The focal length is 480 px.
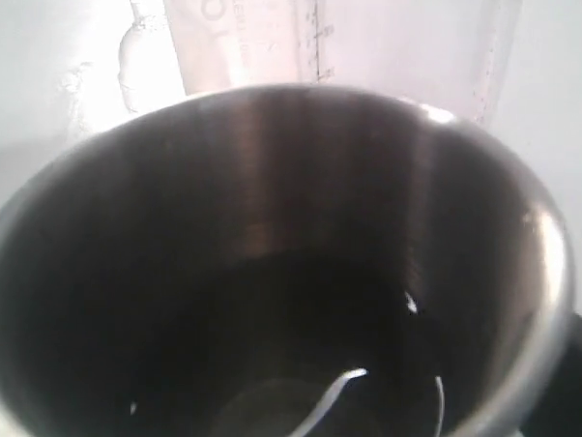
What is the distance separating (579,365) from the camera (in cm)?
7.8

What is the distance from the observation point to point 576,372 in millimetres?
76

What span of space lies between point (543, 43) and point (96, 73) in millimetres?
443

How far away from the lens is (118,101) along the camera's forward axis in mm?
409

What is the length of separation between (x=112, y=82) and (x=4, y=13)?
318 millimetres

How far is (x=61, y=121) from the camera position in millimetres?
385

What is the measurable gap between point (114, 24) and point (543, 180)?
51.0cm

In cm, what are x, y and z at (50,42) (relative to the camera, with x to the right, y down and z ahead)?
(-27.1, -19.9, 53.2)

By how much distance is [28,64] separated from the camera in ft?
1.585

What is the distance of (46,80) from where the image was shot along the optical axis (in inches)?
17.71

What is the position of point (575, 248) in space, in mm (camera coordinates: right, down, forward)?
(151, 16, 259)

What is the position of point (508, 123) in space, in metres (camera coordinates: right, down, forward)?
(0.163, -0.072, 0.362)

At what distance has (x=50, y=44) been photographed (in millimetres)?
522

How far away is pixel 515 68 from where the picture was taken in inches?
17.23

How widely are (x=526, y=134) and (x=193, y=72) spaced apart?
240 millimetres

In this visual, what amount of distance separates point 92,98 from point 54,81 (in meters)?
0.064

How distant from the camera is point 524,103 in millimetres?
385
